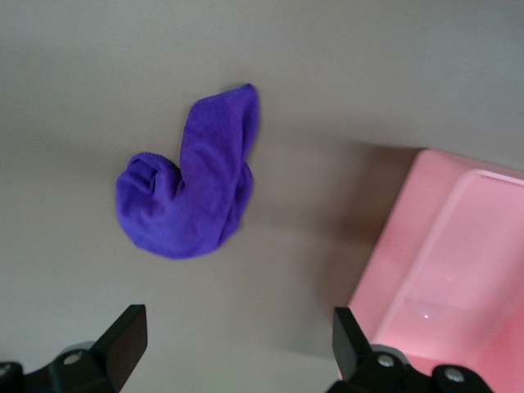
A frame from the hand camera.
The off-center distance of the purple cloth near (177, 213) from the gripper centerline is 0.08 m left.
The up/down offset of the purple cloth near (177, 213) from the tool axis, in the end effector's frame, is 0.02 m up.
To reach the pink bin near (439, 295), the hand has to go right.
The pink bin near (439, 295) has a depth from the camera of 0.43 m.
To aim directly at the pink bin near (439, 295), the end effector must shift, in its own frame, down.
